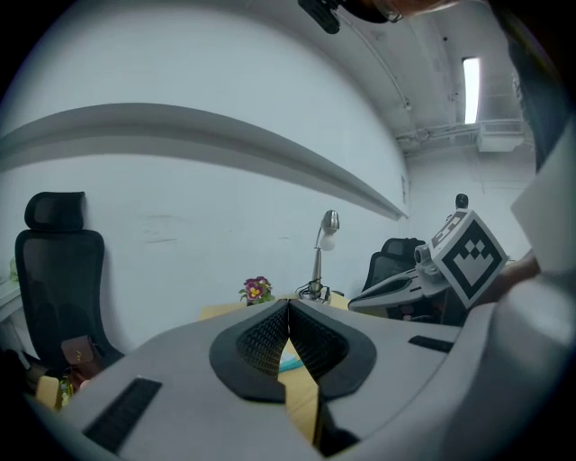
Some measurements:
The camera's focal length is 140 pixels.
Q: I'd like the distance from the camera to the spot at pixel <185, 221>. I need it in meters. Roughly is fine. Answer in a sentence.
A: The z-distance from the camera to the spot at pixel <185, 221> is 0.52m.
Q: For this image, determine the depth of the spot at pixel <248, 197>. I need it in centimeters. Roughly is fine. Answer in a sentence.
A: From where the picture was taken, the spot at pixel <248, 197> is about 68cm away.
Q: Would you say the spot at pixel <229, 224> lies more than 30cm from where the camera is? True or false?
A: True.
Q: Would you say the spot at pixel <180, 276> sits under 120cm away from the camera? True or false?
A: True.
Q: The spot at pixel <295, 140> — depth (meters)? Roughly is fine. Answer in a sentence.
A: The spot at pixel <295, 140> lies at roughly 0.64m from the camera.
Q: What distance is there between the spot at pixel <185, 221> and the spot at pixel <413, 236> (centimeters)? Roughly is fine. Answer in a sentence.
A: A straight line from the spot at pixel <185, 221> to the spot at pixel <413, 236> would be 401cm long.
